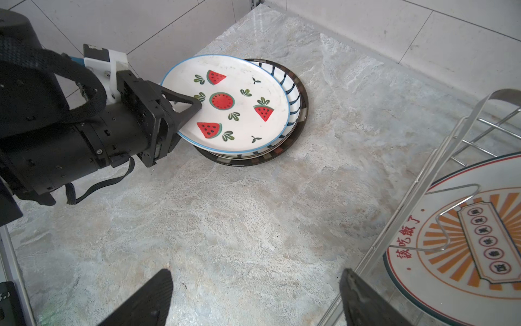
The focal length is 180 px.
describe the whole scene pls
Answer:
A marbled grey countertop sits against pale tiled walls, with a small stack of plates near the back and a black robot gripper at the rim of the top one. On the right is a metal wire rack with a large plate that has orange rays and Chinese characters on it. The dark tips of another gripper show at the bottom edge.
lateral/vertical alignment correction for the dark plate near 302,111
Answer in inches.
Answer:
3.6 in to the right, 1.5 in up.
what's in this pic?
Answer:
A black robot arm is gripping a watermelon-patterned plate on top of a stack of plates on a grey marbled surface, with a wire rack off to the right.
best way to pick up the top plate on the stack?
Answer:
Pinch the rim gently, keep it level
Would a 20 in advance of the TCP along its approach vector fall short of the dark plate near 302,111?
Answer:
No.
